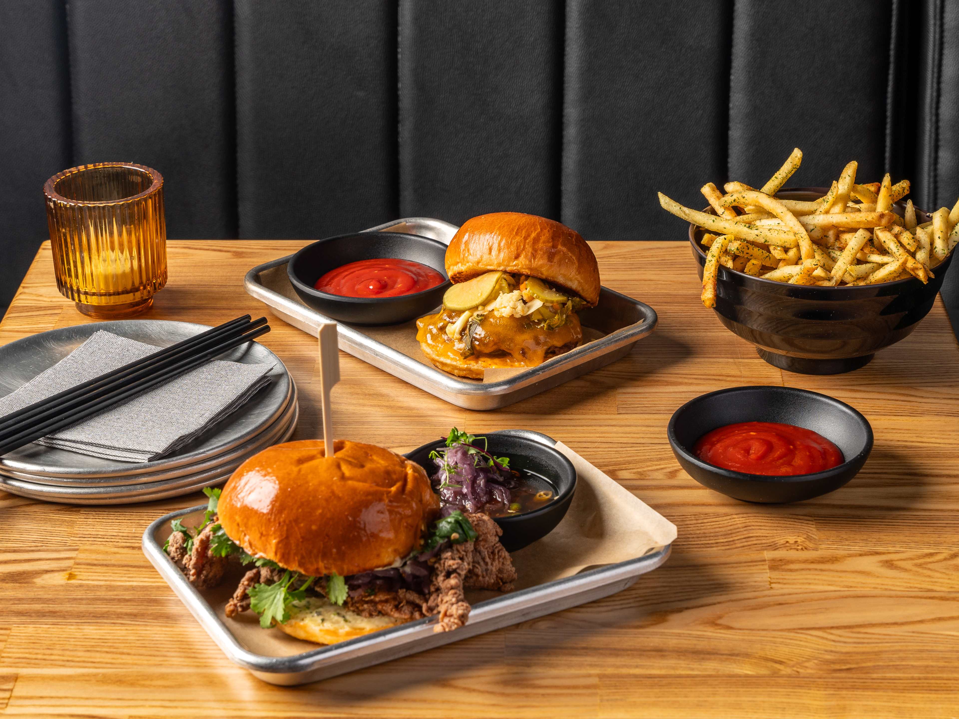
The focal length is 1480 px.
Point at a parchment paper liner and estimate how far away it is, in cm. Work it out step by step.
Location: (535, 565)
Endpoints: (236, 634), (665, 519)
Size in pixels = sqrt((665 - 236)**2 + (634 - 519)**2) = 444 px
Physical size ~ 22.6 cm
Distance = focal length * physical size / size in pixels = 1480 * 22.6 / 444 = 75.3 cm
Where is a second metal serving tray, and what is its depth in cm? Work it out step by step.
Location: (400, 633)
Endpoints: (200, 621), (668, 556)
Size in pixels = sqrt((668 - 200)**2 + (621 - 556)**2) = 472 px
Physical size ~ 22.1 cm
Distance = focal length * physical size / size in pixels = 1480 * 22.1 / 472 = 69.3 cm
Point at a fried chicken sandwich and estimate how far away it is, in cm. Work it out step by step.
Location: (341, 544)
Endpoints: (173, 526), (510, 561)
Size in pixels = sqrt((510 - 173)**2 + (561 - 526)**2) = 339 px
Physical size ~ 15.7 cm
Distance = focal length * physical size / size in pixels = 1480 * 15.7 / 339 = 68.5 cm
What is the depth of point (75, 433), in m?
0.828
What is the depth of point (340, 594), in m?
0.673
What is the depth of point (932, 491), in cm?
83.0
